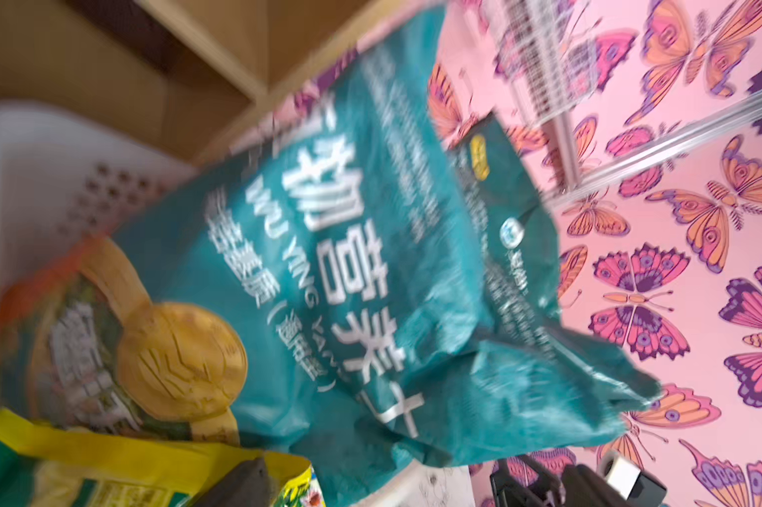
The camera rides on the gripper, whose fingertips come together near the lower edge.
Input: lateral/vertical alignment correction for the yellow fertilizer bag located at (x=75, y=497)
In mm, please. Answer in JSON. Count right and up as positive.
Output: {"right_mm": -127, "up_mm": -31}
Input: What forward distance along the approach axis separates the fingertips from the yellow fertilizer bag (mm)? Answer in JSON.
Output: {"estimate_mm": 16}
